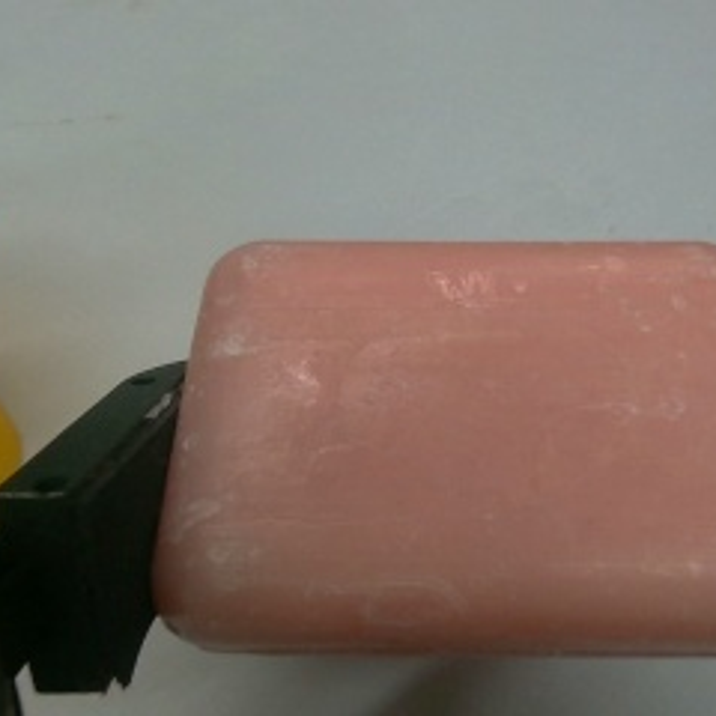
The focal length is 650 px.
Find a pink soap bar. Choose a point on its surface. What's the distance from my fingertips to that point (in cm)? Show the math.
Where the fingertips would meet: at (464, 401), depth ≈ 11.4 cm
Pink soap bar: at (493, 469), depth ≈ 6.9 cm
Ahead = object depth - fingertip depth = 6.9 - 11.4 = -4.5 cm
Right of the fingertips ≈ -0.1 cm
Down from the fingertips ≈ 0.4 cm
Total distance = sqrt(ahead^2 + right^2 + down^2) = sqrt((-4.5)^2 + (-0.1)^2 + 0.4^2) = 4.5 cm
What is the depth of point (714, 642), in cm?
6.4
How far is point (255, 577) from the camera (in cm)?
6.4
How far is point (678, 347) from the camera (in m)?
0.075
